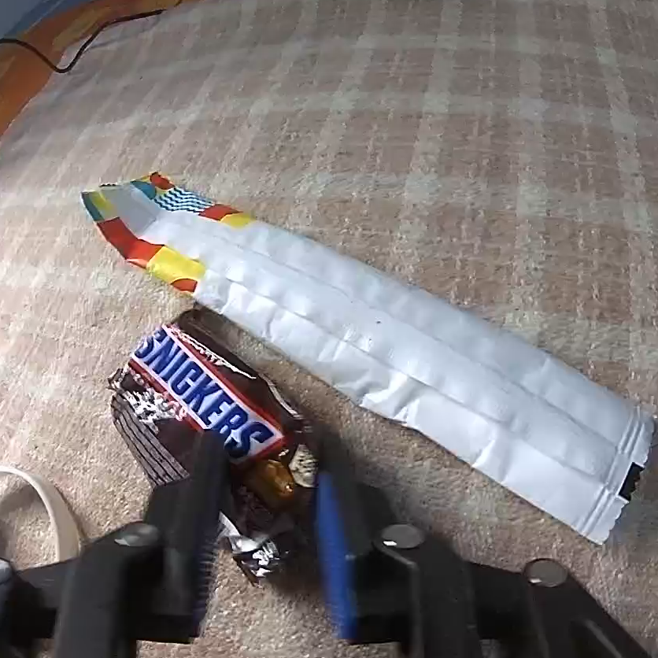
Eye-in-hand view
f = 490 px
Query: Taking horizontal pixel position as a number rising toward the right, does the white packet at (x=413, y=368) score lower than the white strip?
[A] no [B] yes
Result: [A]
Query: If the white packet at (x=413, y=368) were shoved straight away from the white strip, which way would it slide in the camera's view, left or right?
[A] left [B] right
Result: [B]
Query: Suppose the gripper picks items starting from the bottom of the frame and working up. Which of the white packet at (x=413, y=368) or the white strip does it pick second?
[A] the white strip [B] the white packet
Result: [B]
